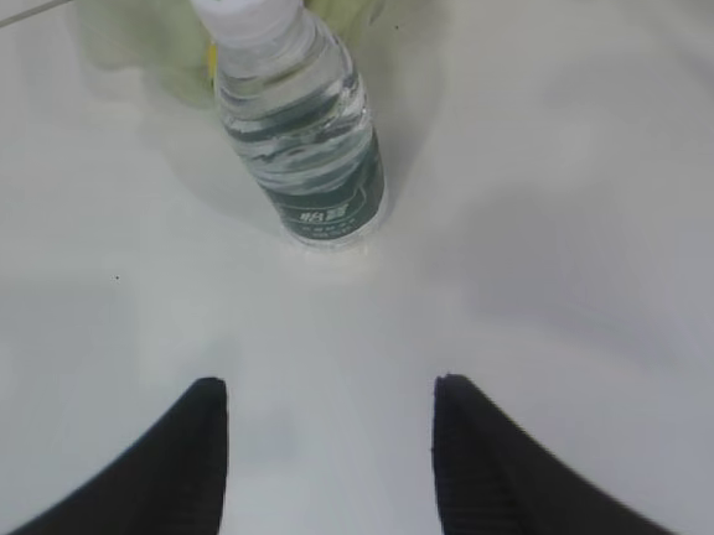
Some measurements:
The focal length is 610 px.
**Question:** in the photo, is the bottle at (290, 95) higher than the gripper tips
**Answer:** Yes.

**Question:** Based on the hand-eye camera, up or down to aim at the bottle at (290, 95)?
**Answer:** In the wrist camera frame, the gripper points at the bottle at (290, 95) by going up.

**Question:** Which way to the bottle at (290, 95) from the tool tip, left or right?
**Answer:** In the photo, the bottle at (290, 95) is found to the left of the gripper.

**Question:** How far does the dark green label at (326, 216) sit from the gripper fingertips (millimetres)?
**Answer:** From the fingertips, the distance to the dark green label at (326, 216) comes to 172 millimeters.

